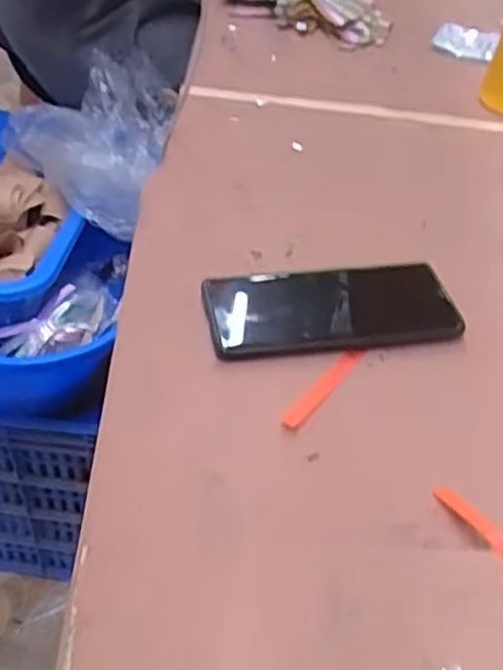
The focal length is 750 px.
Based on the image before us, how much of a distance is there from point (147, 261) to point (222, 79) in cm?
30.2

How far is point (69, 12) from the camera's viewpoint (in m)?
0.96

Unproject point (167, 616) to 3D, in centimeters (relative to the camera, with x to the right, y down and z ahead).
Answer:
(-3.6, 12.2, 31.6)

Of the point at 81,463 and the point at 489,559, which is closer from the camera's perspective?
the point at 489,559

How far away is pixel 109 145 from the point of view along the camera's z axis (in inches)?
35.45

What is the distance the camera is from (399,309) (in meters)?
0.49

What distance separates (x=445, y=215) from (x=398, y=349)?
0.16 meters

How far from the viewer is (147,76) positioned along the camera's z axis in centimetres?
98.3

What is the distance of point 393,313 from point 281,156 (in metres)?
0.24

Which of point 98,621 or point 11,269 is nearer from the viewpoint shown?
point 98,621

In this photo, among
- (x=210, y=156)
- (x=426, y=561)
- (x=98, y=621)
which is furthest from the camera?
(x=210, y=156)

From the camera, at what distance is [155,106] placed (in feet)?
3.31

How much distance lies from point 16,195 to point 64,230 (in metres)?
0.07

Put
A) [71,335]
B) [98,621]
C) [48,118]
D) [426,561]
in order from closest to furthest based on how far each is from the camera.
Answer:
[98,621] → [426,561] → [71,335] → [48,118]

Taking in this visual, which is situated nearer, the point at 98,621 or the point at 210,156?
the point at 98,621

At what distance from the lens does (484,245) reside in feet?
1.90

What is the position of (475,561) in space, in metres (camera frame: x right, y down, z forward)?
(0.102, 0.104, 0.335)

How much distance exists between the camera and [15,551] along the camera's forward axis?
1.07 meters

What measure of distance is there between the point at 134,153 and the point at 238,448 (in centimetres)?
58.7

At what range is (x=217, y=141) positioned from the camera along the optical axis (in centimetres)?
68.2

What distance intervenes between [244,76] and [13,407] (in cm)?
43.6

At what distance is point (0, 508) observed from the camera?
0.99 m

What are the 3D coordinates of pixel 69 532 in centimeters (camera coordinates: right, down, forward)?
(-25.0, 27.2, 101.4)
